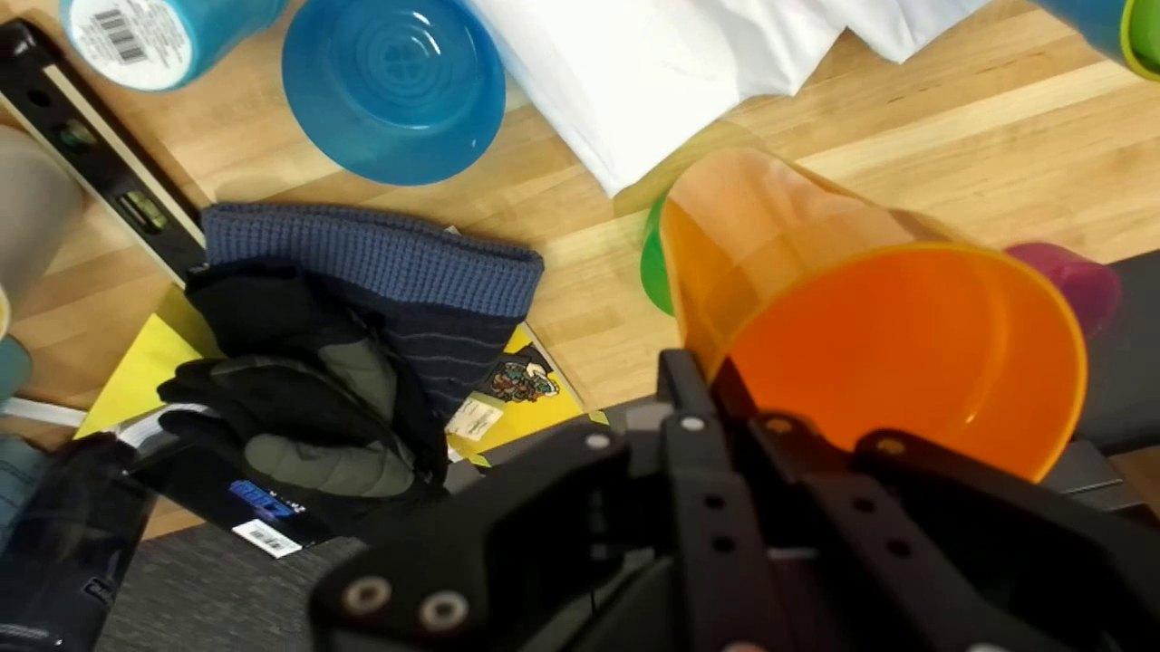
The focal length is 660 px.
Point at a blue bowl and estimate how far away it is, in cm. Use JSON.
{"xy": [392, 69], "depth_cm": 39.8}
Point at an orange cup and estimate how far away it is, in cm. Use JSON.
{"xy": [880, 324], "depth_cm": 21.4}
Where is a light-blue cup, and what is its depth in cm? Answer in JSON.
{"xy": [150, 42], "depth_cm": 27.4}
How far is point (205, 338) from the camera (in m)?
0.484
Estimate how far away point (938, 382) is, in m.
0.204
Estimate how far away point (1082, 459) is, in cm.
228.0
